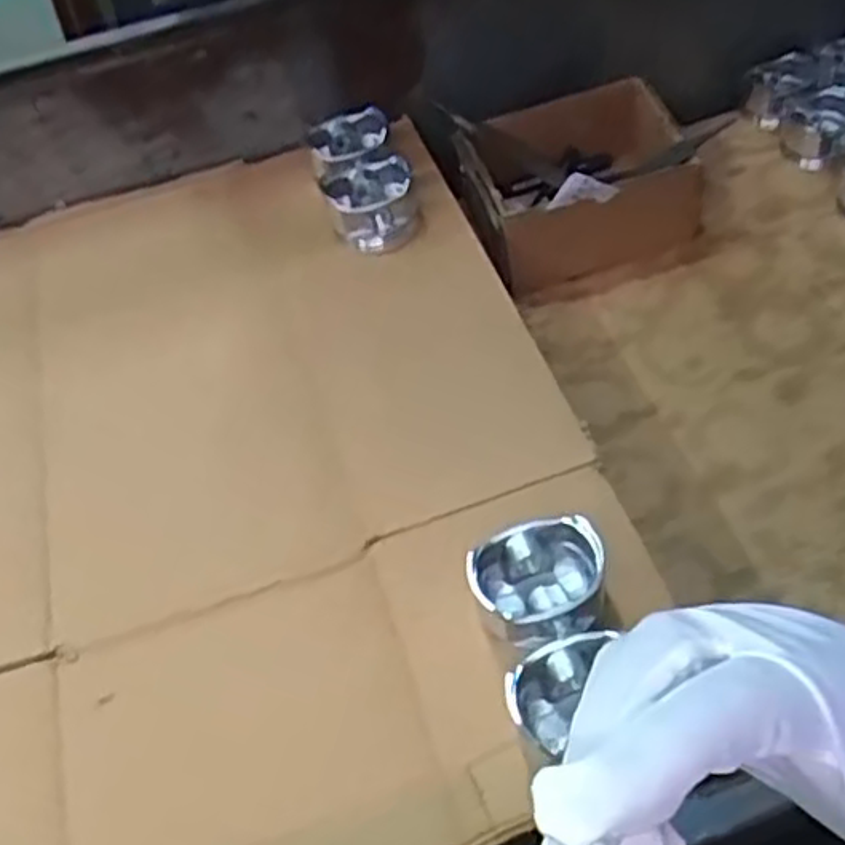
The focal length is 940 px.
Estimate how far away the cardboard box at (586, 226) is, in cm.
90.9
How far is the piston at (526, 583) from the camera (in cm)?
55.3
